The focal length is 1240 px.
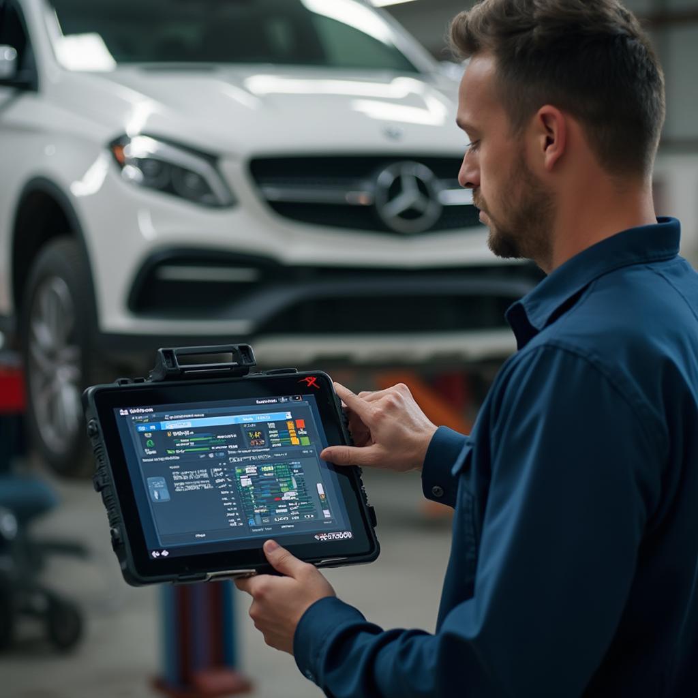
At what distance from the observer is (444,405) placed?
462 cm

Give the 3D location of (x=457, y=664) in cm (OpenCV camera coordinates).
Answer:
(8, 24, 94)

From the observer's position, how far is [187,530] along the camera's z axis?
118 centimetres

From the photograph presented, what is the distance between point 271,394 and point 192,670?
2315 mm

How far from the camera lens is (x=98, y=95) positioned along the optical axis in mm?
3318

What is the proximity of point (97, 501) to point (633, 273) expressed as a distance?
16.4 ft

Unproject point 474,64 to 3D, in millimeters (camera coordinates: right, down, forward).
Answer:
(111, -251, 1092)

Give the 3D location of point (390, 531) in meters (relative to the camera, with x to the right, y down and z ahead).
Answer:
(0.17, 0.72, 4.89)

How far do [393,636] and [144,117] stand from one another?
94.6 inches

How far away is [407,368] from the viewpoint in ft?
11.3

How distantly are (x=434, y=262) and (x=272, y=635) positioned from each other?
7.72ft

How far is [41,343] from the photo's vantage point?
3.42 m

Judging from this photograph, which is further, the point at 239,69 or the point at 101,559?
the point at 101,559

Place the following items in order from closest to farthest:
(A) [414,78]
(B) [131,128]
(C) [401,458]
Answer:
(C) [401,458] < (B) [131,128] < (A) [414,78]

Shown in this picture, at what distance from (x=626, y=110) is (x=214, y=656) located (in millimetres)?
2707

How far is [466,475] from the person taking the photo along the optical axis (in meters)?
1.02

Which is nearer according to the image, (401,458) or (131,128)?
(401,458)

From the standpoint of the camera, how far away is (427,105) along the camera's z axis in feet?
12.0

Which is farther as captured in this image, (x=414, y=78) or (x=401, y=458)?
(x=414, y=78)

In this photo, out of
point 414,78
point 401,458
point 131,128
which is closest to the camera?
point 401,458

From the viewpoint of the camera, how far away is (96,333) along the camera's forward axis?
323 cm

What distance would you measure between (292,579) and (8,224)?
274 centimetres

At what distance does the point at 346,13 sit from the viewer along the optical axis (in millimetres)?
4199
